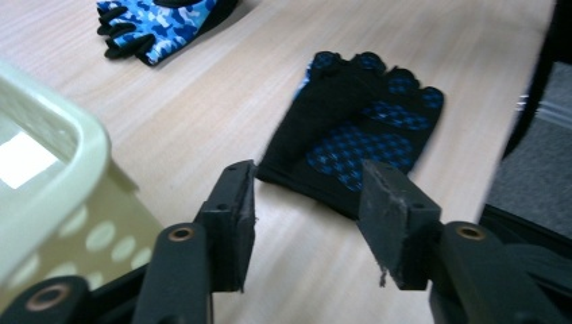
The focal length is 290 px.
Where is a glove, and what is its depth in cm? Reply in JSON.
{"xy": [362, 116], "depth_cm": 17.5}
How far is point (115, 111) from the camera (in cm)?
19.2
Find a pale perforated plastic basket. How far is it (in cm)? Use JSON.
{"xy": [80, 230], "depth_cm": 8.2}
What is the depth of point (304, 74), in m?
0.207
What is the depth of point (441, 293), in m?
0.067
